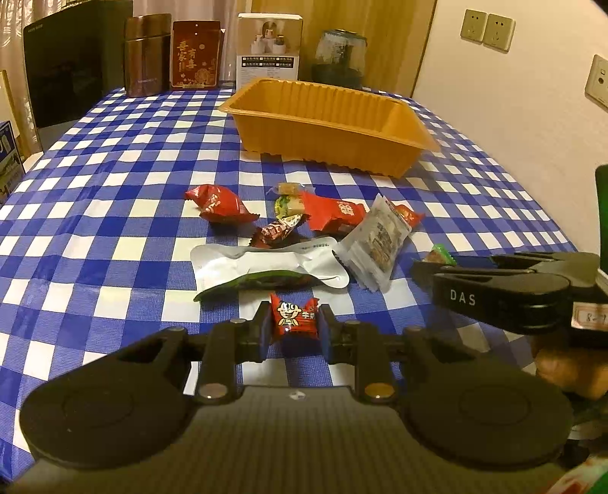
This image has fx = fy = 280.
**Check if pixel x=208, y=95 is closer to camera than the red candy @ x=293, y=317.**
No

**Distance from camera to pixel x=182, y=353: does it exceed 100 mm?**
No

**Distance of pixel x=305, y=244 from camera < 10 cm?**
No

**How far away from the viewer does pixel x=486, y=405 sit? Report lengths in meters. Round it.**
Pixel x=486, y=405 sits about 0.05 m away.

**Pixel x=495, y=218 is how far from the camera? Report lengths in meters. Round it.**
Around 0.33 m.

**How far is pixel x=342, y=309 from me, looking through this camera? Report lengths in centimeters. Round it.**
About 20 cm.

